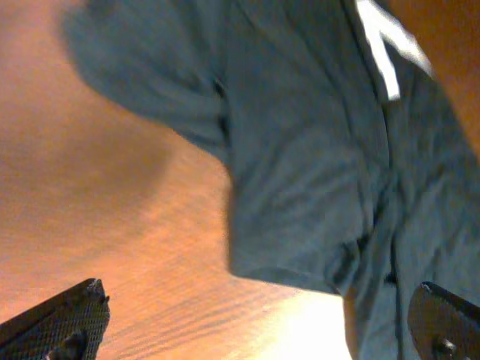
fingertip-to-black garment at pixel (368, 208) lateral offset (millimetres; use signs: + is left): -89
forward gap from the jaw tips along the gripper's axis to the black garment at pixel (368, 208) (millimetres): 160
